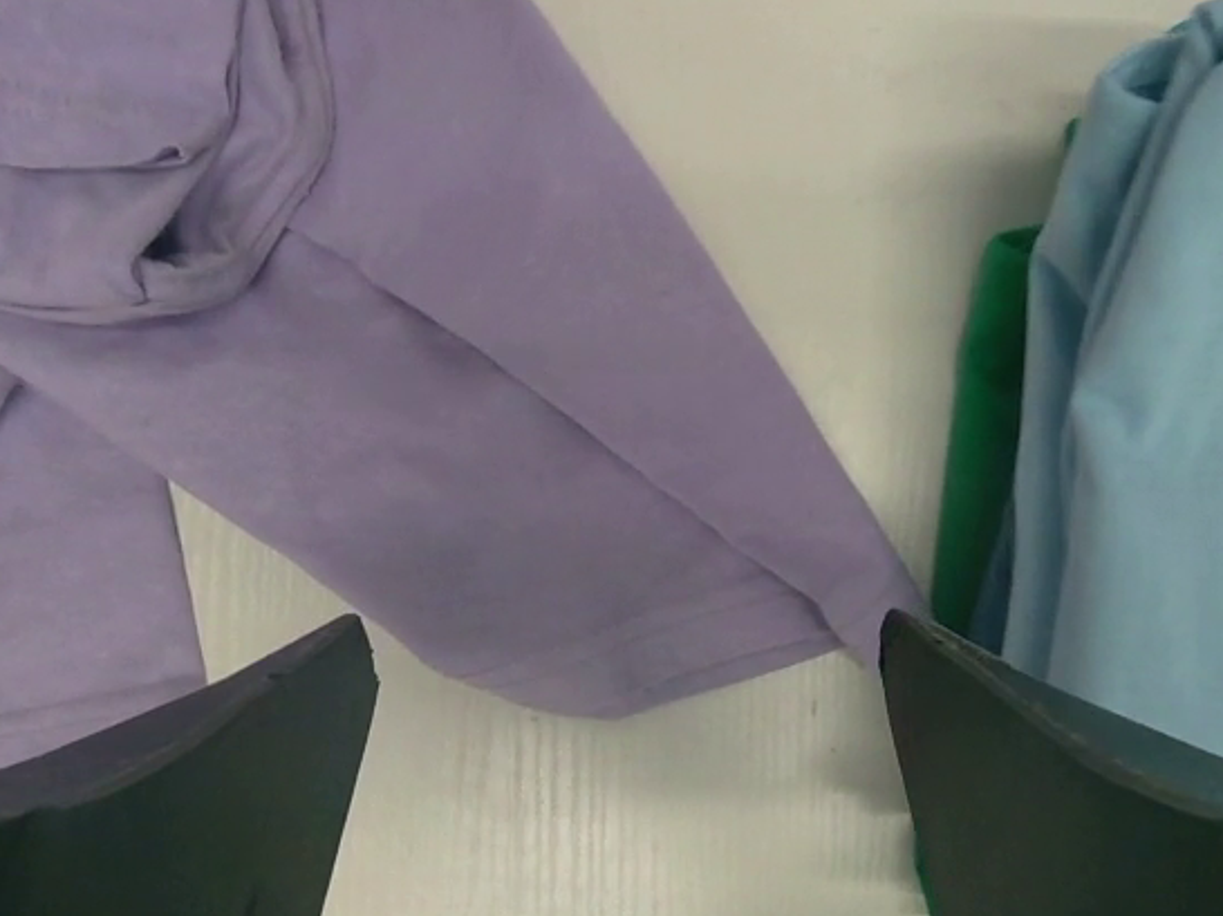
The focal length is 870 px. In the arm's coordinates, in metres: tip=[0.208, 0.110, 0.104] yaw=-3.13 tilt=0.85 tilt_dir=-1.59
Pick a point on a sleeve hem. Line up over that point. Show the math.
Sleeve hem: pixel (657, 652)
Spot straight below the gripper: (626, 576)
Error right in the image ≈ 0.009 m
Error up in the image ≈ -0.023 m
Image right, in the arm's axes = (cos(yaw), sin(yaw)) = (cos(-3.13), sin(-3.13)) = (-1.000, -0.012)
Image up, in the arm's axes = (-sin(yaw), cos(yaw)) = (0.012, -1.000)
Move = error right × image right + error up × image up = 0.009 × (-1.000, -0.012) + (-0.023) × (0.012, -1.000) = (-0.009, 0.023) m
New position = tip + move = (0.208, 0.110) + (-0.009, 0.023) = (0.199, 0.133) m
Distance to move = √((-0.009)² + 0.023²) = 0.025 m
Lined up before moving (within 0.02 m)? 0.025 ≥ 0.02, so no
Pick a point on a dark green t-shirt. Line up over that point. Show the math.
Dark green t-shirt: pixel (988, 406)
Spot straight below the gripper: (626, 576)
Error right in the image ≈ 0.100 m
Error up in the image ≈ 0.047 m
Image right, in the arm's axes = (cos(yaw), sin(yaw)) = (cos(-3.13), sin(-3.13)) = (-1.000, -0.012)
Image up, in the arm's axes = (-sin(yaw), cos(yaw)) = (0.012, -1.000)
Move = error right × image right + error up × image up = 0.100 × (-1.000, -0.012) + 0.047 × (0.012, -1.000) = (-0.099, -0.048) m
New position = tip + move = (0.208, 0.110) + (-0.099, -0.048) = (0.109, 0.062) m
Distance to move = √((-0.099)² + (-0.048)²) = 0.110 m
Lined up before moving (within 0.02 m)? 0.110 ≥ 0.02, so no
